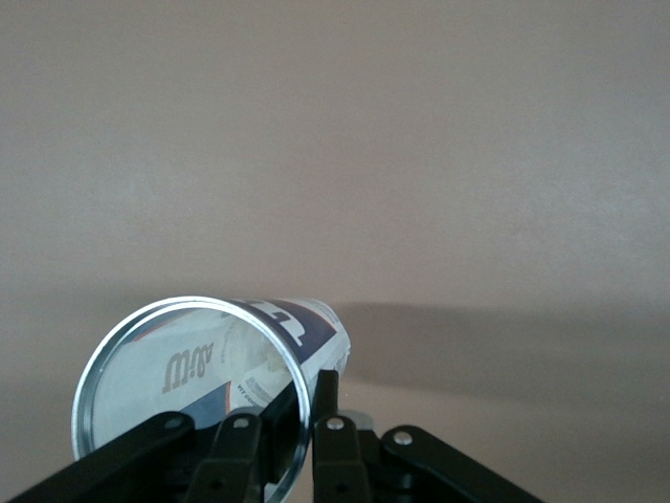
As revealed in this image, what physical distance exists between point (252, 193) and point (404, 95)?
165 mm

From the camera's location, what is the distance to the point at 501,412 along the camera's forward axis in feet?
1.188

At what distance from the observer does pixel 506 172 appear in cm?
35.8

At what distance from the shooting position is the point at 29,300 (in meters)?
0.405

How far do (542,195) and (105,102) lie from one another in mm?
421

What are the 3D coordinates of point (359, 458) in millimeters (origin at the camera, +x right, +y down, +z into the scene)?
(5, 51, 101)

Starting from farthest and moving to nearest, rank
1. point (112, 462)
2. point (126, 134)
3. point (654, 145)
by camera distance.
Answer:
point (126, 134) → point (654, 145) → point (112, 462)

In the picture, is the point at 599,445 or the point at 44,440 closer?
the point at 599,445

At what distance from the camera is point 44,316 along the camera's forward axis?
40.4 cm

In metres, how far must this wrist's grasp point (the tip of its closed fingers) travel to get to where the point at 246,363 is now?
0.080

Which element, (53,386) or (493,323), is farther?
(53,386)

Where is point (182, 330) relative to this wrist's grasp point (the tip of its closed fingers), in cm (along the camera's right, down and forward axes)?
(-6.3, -2.7, 2.6)

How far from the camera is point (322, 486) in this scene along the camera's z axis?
8.8 centimetres

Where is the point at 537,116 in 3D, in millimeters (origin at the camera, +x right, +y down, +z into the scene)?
(175, -122, 355)

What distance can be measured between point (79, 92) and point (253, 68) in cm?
17.7

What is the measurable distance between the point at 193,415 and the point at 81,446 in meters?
0.050

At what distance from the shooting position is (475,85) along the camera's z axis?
1.178 ft

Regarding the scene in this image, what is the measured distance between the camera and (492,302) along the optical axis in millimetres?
361

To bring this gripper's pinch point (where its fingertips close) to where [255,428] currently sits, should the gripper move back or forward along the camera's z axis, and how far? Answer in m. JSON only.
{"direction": "back", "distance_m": 0.049}

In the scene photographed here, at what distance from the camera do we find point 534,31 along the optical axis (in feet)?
1.159

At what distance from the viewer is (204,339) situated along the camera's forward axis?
204 millimetres

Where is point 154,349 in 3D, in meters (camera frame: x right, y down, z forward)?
(-0.080, 0.041, 0.176)

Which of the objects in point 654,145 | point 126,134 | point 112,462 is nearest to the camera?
point 112,462

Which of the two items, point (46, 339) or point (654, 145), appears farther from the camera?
point (46, 339)

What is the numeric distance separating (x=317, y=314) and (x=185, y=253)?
0.225 m

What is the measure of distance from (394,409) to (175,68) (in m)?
0.381

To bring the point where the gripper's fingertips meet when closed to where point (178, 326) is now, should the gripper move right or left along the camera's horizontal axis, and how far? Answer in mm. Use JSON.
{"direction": "left", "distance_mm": 64}
